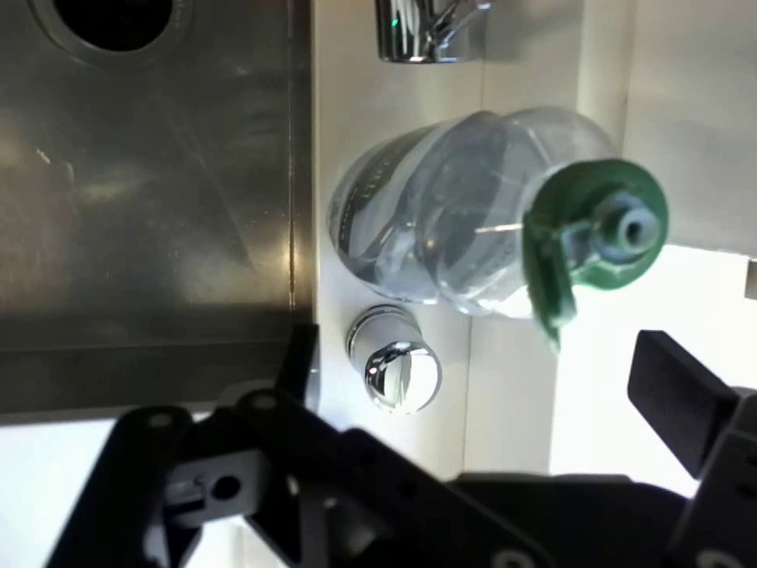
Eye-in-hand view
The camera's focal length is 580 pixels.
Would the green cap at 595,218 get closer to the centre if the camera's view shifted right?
yes
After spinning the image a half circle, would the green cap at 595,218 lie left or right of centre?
left
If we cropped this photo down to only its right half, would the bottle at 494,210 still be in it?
yes
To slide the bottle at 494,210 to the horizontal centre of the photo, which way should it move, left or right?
left
